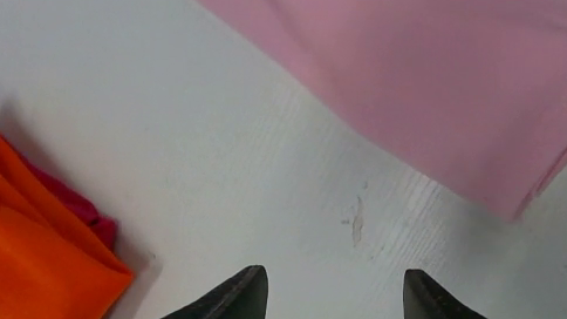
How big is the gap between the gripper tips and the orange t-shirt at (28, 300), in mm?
That's about 263 mm.
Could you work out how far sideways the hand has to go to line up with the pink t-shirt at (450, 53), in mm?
Roughly 55 mm right for the pink t-shirt at (450, 53).
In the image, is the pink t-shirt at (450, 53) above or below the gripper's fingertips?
In the image, the pink t-shirt at (450, 53) is above the gripper's fingertips.
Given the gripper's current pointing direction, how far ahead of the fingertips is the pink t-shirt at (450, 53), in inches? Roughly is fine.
Around 5 in to go.
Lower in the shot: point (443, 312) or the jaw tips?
In the shot, point (443, 312) appears lower than the jaw tips.
